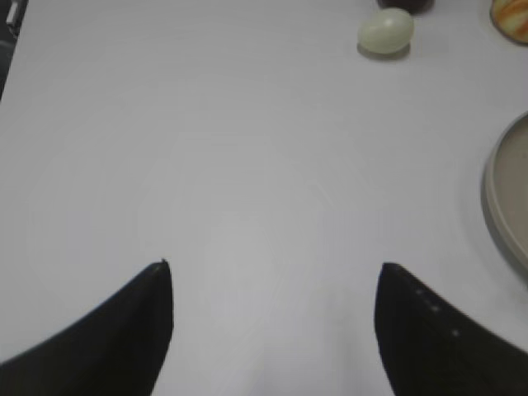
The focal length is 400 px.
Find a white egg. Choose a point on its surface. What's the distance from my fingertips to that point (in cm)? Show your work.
Where the fingertips would meet: pixel (273, 296), depth ≈ 12.0 cm
White egg: pixel (384, 35), depth ≈ 42.1 cm
Forward = object depth - fingertip depth = 42.1 - 12.0 = 30.1 cm
Right of the fingertips ≈ 11.9 cm
Down from the fingertips ≈ -18.9 cm
Straight-line distance = √(forward² + right² + down²) = √(30.1² + 11.9² + (-18.9)²) = 37.5 cm
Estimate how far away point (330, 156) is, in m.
0.40
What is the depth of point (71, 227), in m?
0.37
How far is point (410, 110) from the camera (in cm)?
42.1
